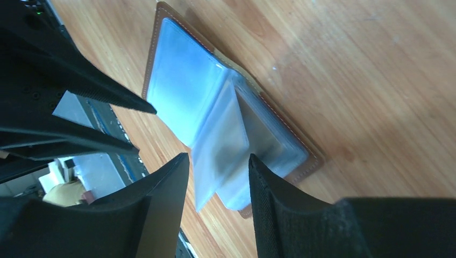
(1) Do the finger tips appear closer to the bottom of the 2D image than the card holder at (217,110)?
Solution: Yes.
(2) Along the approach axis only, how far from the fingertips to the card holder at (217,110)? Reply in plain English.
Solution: I'd say 4 cm.
